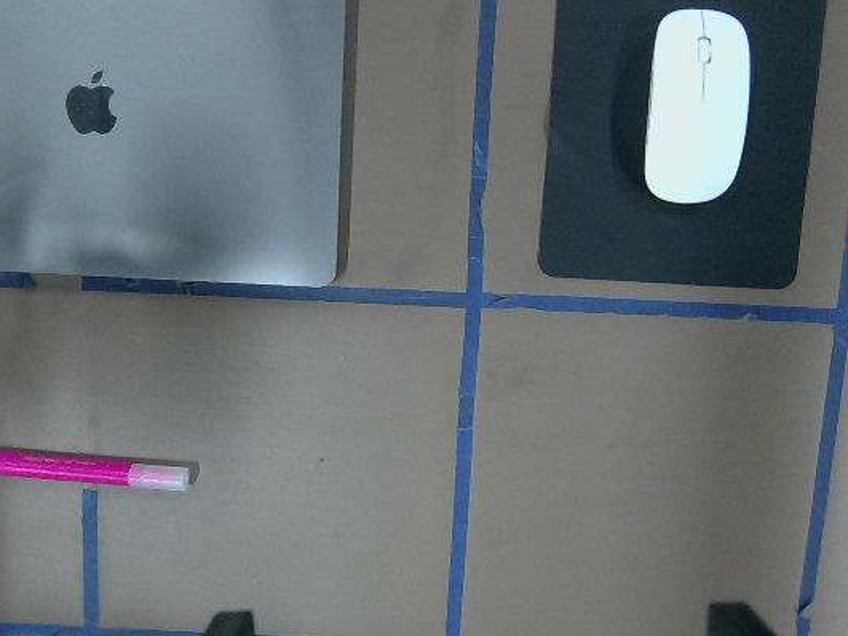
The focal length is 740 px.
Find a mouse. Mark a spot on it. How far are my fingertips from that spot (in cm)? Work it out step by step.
Where the fingertips would meet: at (476, 624), depth: about 16.0 cm
Mouse: at (700, 80), depth: about 43.7 cm
Forward = object depth - fingertip depth = 43.7 - 16.0 = 27.7 cm
Right of the fingertips: about 15.2 cm
Down from the fingertips: about -22.0 cm
Distance = sqrt(forward^2 + right^2 + down^2) = sqrt(27.7^2 + 15.2^2 + (-22.0)^2) = 38.5 cm
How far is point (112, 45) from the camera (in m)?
0.448
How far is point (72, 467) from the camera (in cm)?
48.4
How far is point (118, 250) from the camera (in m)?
0.465
